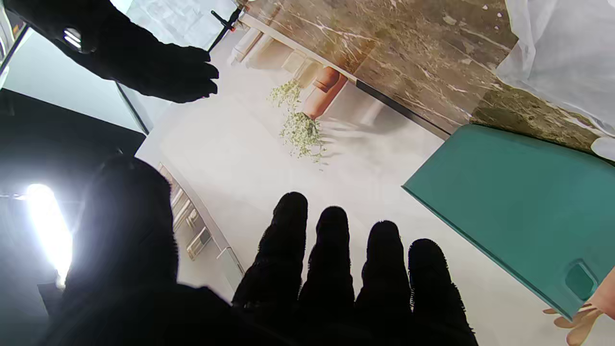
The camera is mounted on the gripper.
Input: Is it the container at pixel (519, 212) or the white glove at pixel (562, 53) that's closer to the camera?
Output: white glove
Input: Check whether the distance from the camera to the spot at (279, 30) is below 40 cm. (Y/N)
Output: N.
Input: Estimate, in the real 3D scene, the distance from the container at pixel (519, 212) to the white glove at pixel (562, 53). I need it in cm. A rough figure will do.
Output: 17
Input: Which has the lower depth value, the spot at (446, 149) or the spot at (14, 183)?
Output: spot at (446, 149)
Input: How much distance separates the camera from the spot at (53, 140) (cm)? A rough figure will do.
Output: 277
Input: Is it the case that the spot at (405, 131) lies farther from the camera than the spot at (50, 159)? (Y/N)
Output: N.
